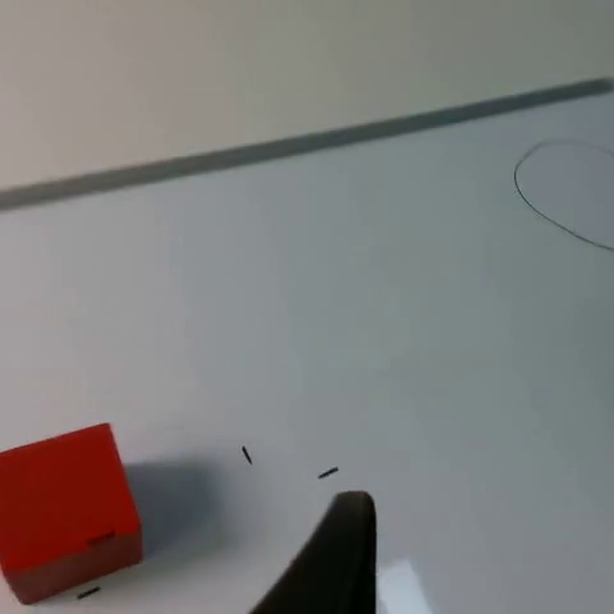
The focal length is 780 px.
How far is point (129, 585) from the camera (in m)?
0.345
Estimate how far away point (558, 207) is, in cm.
58.2
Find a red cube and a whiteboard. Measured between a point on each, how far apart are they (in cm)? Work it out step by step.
Red cube: pixel (69, 518), depth ≈ 30.3 cm
Whiteboard: pixel (502, 310), depth ≈ 50.5 cm
Gap in the image plane ≈ 20.6 cm
Depth gap = 50.5 - 30.3 = 20.2 cm
Straight-line distance = sqrt(gap in the image plane^2 + depth gap^2) = sqrt(20.6^2 + 20.2^2) = 28.9 cm
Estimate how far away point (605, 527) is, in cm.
43.2
